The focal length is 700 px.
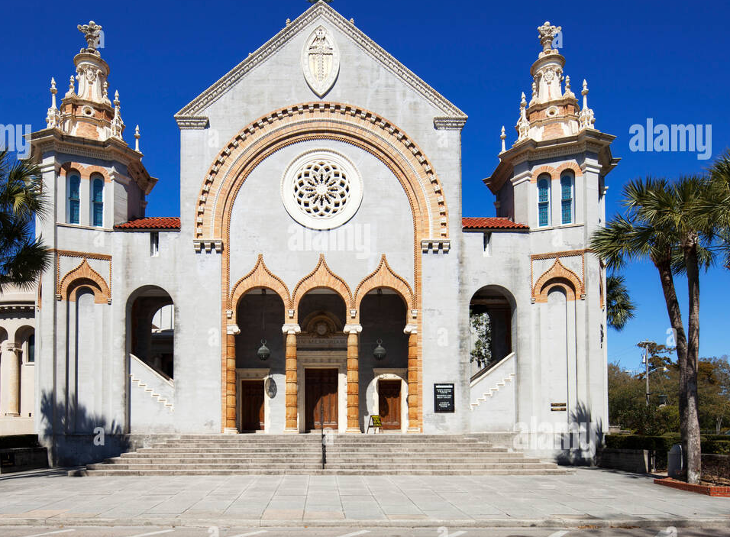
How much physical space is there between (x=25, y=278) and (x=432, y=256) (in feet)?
48.6

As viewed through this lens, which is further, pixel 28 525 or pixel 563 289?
pixel 563 289

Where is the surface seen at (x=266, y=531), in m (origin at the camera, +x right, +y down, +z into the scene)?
(-1.75, 4.68, 12.41)

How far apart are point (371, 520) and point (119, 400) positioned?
1626 centimetres

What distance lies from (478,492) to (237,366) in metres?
13.8

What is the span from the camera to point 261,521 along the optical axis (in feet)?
43.5

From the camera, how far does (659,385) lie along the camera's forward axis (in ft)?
222

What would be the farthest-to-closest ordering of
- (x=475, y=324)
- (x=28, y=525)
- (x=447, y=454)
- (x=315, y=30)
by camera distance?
1. (x=475, y=324)
2. (x=315, y=30)
3. (x=447, y=454)
4. (x=28, y=525)

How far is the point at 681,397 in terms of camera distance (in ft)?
67.1

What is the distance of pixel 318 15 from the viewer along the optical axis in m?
29.1

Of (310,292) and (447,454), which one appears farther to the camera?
(310,292)

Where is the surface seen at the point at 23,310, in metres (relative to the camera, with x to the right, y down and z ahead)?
(-16.87, 2.07, 33.88)

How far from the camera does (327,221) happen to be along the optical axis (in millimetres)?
28118

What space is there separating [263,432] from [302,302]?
587 cm

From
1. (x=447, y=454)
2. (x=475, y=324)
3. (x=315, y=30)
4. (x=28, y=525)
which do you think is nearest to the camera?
(x=28, y=525)

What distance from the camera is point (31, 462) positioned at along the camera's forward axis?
24536 mm

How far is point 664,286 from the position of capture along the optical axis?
67.9 ft

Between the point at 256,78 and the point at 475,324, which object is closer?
the point at 256,78

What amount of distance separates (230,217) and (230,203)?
55 centimetres

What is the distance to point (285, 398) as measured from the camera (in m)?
27.2

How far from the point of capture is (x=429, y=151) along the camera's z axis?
94.4 feet

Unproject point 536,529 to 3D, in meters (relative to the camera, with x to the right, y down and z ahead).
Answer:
(3.11, 4.75, 12.94)

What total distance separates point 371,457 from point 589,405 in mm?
8706
